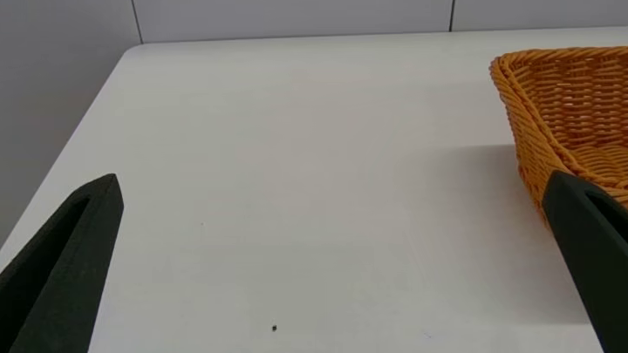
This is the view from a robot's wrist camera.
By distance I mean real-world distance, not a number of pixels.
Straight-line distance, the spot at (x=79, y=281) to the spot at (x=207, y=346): 0.272 meters.
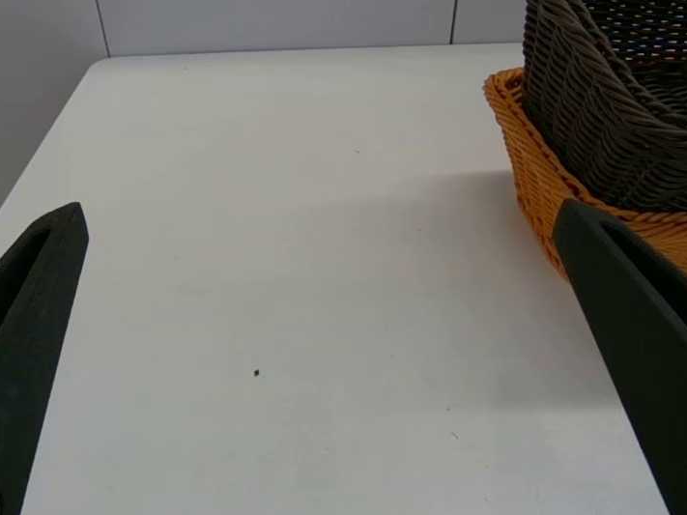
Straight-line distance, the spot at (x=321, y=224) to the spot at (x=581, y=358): 0.198 meters.
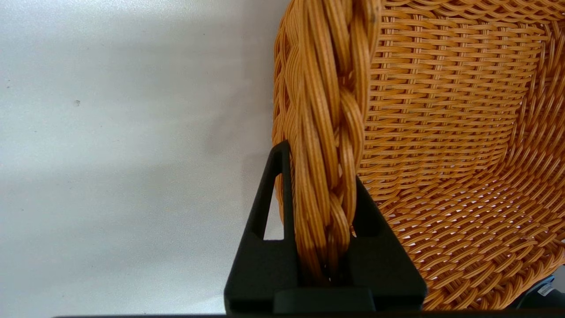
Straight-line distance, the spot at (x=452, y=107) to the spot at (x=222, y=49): 0.154 meters.
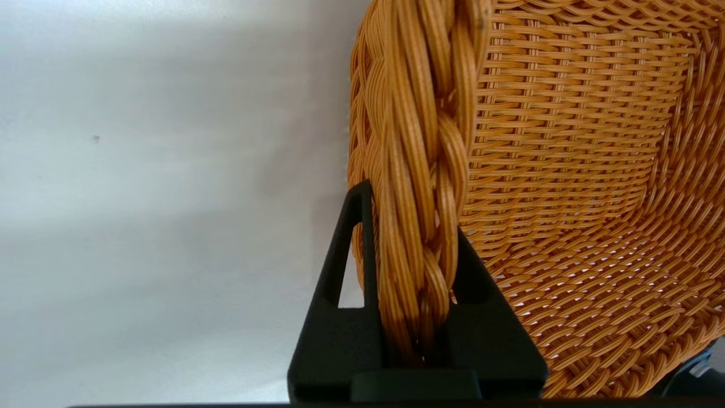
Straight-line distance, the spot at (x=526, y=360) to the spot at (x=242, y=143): 0.118 meters.
